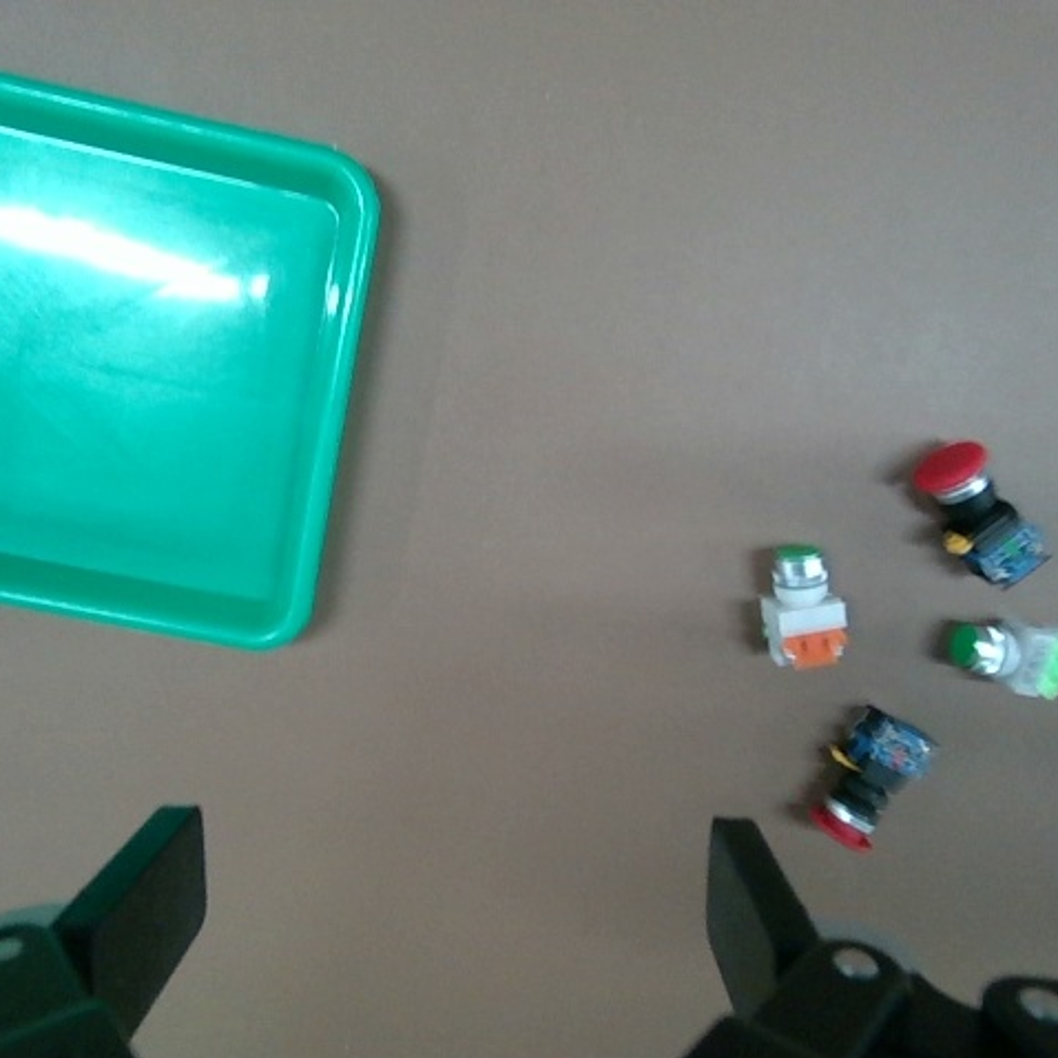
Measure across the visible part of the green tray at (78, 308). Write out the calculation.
True span ≈ 24.8 cm
Edges: (1, 600), (95, 97)
Apparent span = √((95 − 1)² + (600 − 97)²) = 512 px
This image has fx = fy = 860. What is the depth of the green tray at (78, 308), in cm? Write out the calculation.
Distance from the camera = focal length × true span ÷ apparent span = 860 × 24.8 ÷ 512 = 41.7 cm
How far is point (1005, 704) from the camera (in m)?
0.509
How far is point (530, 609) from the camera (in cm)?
47.9
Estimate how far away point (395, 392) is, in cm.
44.8
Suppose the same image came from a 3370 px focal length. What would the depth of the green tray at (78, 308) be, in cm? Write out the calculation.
Distance from the camera = focal length × true span ÷ apparent span = 3370 × 24.8 ÷ 512 = 163.2 cm
